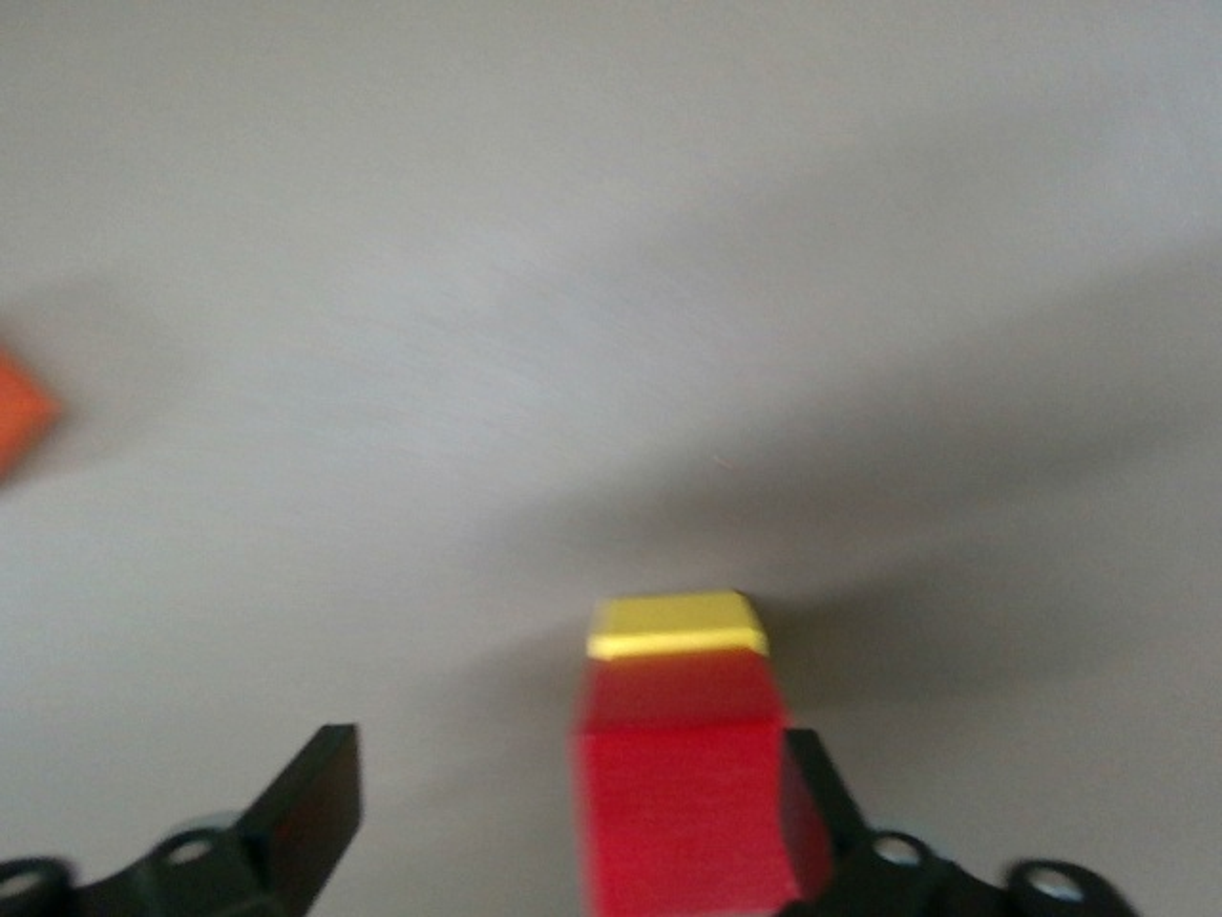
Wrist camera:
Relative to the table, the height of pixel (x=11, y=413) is 1.7 cm.
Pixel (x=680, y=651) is 3.9 cm above the table.
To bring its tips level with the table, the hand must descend 10.2 cm.
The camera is 25.9 cm above the table.
